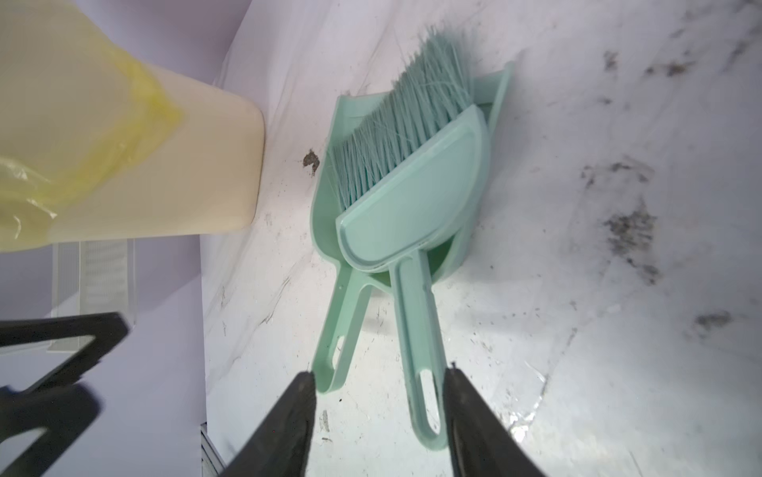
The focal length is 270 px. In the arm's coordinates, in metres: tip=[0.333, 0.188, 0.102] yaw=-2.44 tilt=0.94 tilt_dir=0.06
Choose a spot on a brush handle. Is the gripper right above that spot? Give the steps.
Brush handle: at (418, 325)
Where the gripper would land: (430, 356)
Error right in the image ≈ -0.009 m
Error up in the image ≈ 0.009 m
Image right, in the arm's axes = (cos(yaw), sin(yaw)) = (cos(-2.44), sin(-2.44)) = (-0.764, -0.645)
Image up, in the arm's axes = (-sin(yaw), cos(yaw)) = (0.645, -0.764)
Move = error right * image right + error up * image up = -0.009 * (-0.764, -0.645) + 0.009 * (0.645, -0.764) = (0.013, -0.001) m
Goal = tip + move = (0.333, 0.188) + (0.013, -0.001) = (0.346, 0.187) m
Distance to move = sqrt(0.013^2 + (-0.001)^2) = 0.013 m
Lined up (within 0.02 m)? 0.013 < 0.02, so yes
